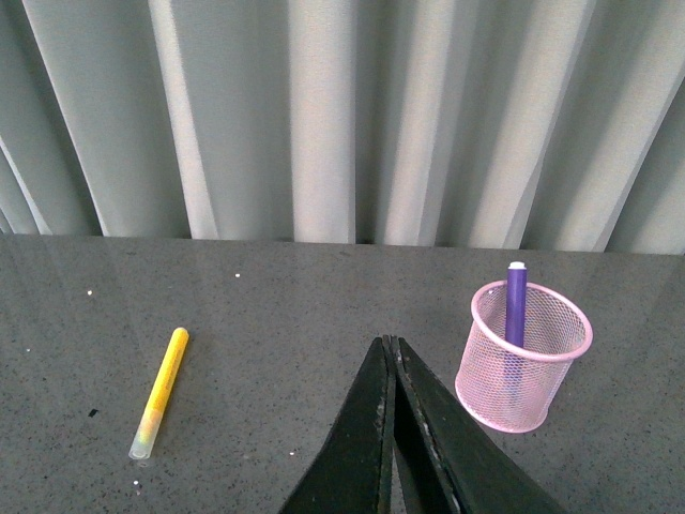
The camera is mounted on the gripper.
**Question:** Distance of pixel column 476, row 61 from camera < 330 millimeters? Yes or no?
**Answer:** No

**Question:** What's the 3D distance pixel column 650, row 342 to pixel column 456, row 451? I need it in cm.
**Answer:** ~50.8 centimeters

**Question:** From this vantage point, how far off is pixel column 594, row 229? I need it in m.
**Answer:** 0.595 meters.

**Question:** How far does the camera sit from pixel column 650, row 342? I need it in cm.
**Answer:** Roughly 45.8 centimeters from the viewpoint.

